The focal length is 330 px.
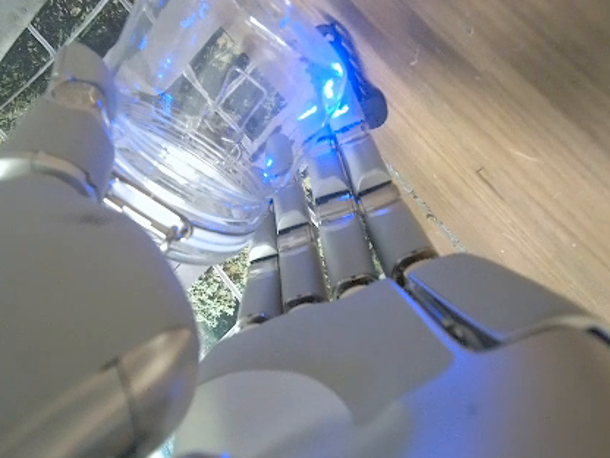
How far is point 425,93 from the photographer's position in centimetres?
19.5

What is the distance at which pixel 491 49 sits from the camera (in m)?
0.133

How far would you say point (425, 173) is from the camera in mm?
279

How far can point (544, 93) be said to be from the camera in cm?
12.7

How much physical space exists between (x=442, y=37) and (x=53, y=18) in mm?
950

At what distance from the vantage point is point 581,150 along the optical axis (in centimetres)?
13.2

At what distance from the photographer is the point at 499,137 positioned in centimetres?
16.7

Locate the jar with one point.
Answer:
[195,99]

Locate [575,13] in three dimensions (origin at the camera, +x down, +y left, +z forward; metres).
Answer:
(-0.058, -0.079, 0.099)

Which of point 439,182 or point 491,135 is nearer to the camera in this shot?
point 491,135

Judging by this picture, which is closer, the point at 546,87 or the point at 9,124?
the point at 546,87

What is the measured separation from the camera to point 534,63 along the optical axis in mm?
122

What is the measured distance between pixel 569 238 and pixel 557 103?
0.082m

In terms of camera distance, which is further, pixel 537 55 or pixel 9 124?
pixel 9 124

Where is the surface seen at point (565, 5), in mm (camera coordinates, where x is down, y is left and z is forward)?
(-61, -77, 100)

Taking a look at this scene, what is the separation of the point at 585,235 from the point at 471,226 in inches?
4.37

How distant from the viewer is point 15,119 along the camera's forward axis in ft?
2.306

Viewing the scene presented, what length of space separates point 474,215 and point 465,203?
11 mm
